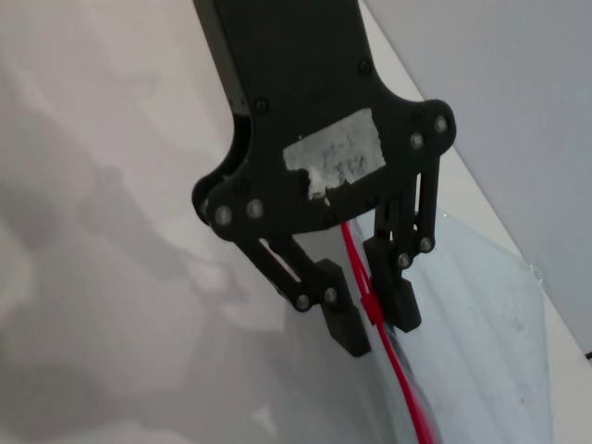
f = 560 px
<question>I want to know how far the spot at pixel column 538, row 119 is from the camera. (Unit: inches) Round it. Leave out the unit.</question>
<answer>17</answer>
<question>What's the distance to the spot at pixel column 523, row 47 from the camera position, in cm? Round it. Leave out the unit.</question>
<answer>43</answer>
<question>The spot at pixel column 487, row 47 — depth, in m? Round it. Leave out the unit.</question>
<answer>0.45</answer>
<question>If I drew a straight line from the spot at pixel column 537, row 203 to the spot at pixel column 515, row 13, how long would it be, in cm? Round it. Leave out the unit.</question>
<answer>15</answer>
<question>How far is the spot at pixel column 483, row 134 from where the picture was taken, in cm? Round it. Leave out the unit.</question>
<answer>47</answer>
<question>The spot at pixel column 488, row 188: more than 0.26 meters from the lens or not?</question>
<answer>yes</answer>
